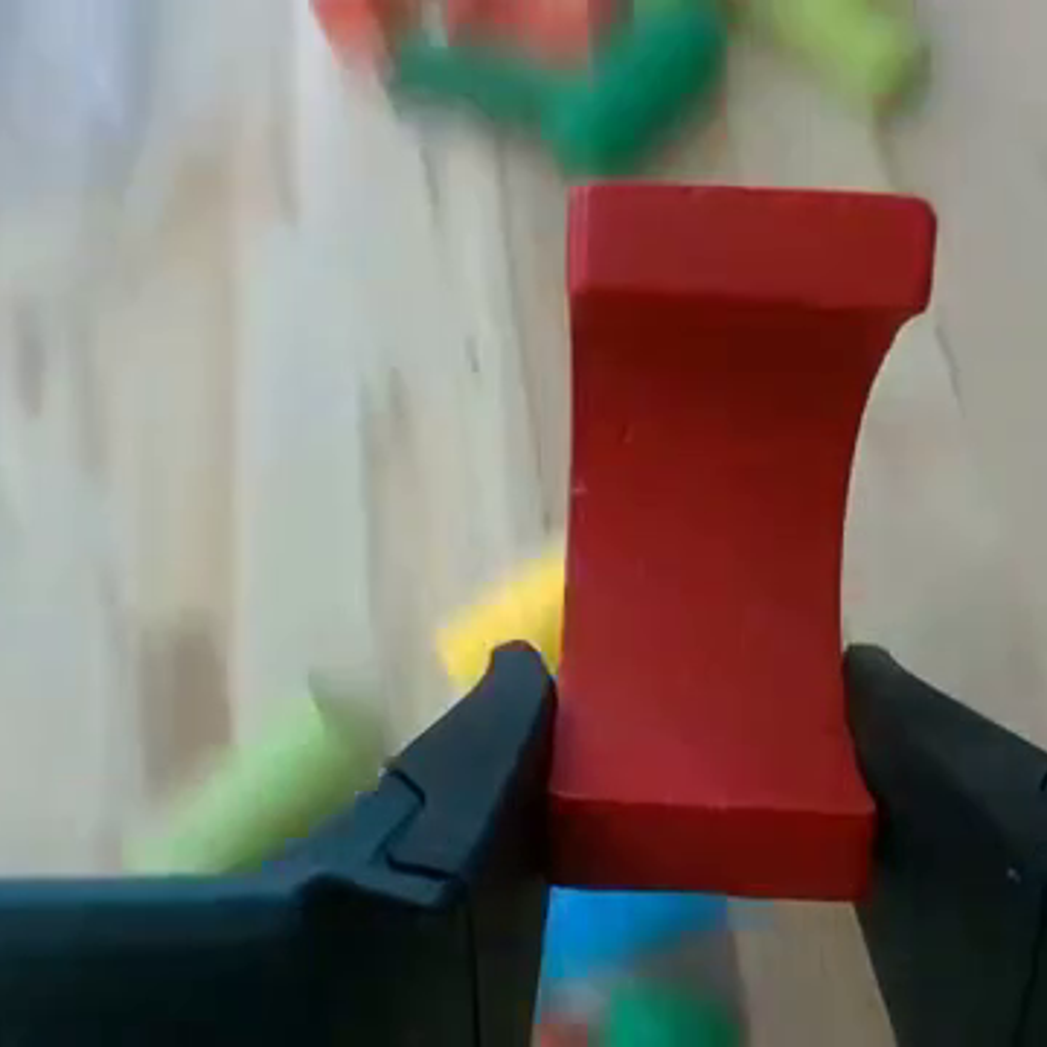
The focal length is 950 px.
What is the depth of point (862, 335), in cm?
8.4
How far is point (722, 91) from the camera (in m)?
0.317
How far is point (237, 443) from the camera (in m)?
0.305
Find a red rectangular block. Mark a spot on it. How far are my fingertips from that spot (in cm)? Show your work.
Where the fingertips would meet: at (684, 696), depth ≈ 11.0 cm
Red rectangular block: at (745, 289), depth ≈ 8.2 cm
Ahead = object depth - fingertip depth = 8.2 - 11.0 = -2.8 cm
Right of the fingertips ≈ 0.3 cm
Down from the fingertips ≈ -4.0 cm
Distance = sqrt(ahead^2 + right^2 + down^2) = sqrt((-2.8)^2 + 0.3^2 + (-4.0)^2) = 4.9 cm
